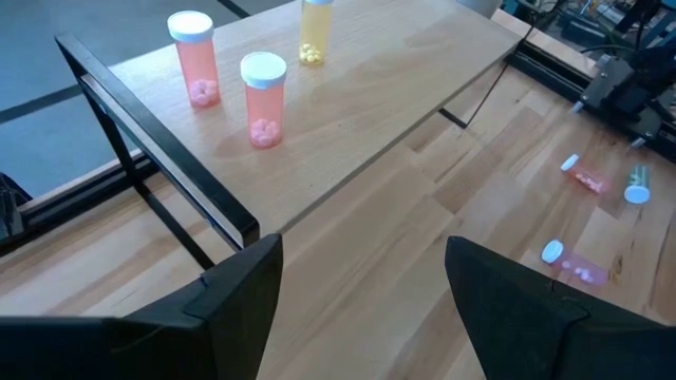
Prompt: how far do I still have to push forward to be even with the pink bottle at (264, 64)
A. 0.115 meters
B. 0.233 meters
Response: A

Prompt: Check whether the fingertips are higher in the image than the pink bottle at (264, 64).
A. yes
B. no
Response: B

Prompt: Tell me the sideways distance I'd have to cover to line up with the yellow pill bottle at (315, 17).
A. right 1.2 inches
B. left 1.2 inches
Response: B

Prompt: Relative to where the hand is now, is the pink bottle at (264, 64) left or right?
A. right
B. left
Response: B

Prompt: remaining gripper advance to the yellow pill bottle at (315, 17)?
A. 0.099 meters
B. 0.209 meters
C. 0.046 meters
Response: B

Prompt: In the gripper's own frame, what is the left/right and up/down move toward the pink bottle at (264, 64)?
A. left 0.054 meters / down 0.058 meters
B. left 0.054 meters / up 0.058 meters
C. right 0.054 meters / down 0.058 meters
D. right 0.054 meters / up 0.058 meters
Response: B

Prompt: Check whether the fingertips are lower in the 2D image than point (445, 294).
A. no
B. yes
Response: A

